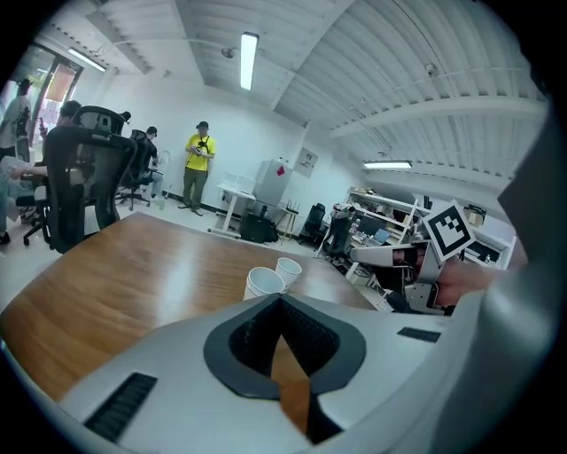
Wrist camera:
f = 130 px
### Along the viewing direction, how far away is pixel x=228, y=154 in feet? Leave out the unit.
8.5

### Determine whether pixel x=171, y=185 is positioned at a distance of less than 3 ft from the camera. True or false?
False

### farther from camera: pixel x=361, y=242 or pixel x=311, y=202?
pixel x=311, y=202

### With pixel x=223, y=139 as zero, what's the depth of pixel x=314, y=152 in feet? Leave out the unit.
1.8

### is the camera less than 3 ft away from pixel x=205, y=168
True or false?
False

